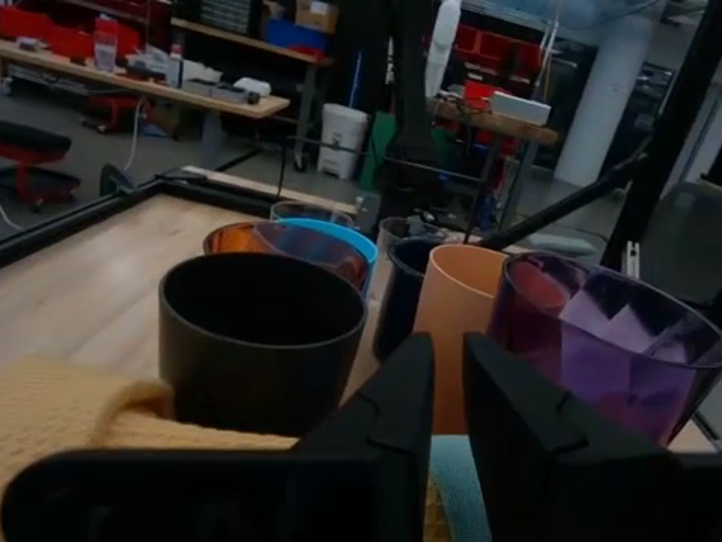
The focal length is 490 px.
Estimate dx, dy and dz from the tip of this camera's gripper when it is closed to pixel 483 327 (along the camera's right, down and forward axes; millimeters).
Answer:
(43, 9, 142)

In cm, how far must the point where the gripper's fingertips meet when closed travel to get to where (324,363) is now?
8.0

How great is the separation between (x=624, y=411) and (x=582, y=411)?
0.10 m

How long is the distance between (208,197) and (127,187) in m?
0.12

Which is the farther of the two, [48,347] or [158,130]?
[158,130]

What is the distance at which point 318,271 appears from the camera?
222mm

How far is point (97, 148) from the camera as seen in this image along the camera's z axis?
3658 mm

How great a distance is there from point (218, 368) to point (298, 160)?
4.80 meters

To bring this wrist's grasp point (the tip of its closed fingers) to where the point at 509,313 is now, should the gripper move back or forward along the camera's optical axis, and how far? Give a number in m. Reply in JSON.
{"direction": "forward", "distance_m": 0.069}

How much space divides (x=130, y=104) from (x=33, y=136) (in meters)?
1.52

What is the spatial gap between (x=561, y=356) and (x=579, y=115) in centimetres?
580.7

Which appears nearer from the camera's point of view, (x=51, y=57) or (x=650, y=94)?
(x=51, y=57)

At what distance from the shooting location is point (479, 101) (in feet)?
8.22

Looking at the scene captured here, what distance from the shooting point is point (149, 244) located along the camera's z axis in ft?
2.01

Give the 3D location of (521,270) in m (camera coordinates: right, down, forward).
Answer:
(0.071, 0.000, 0.209)

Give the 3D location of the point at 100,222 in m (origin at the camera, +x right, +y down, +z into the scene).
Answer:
(-0.323, -0.061, 0.640)

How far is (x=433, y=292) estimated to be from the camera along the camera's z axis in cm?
26.6

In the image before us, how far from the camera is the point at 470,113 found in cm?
235.2

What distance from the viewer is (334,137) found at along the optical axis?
184.29 inches

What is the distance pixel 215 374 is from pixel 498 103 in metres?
2.52

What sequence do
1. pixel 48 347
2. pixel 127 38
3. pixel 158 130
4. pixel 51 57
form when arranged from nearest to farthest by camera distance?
1. pixel 48 347
2. pixel 51 57
3. pixel 127 38
4. pixel 158 130

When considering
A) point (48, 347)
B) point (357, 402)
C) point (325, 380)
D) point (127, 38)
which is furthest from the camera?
point (127, 38)

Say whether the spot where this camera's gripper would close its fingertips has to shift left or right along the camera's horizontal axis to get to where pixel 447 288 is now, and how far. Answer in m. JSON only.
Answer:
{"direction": "right", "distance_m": 0.025}

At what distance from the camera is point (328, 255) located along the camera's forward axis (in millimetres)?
375

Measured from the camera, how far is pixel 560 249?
1.69m

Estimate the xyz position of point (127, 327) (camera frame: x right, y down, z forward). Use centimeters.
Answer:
(-20.6, 5.0, 45.3)

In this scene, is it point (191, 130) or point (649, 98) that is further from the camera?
point (649, 98)
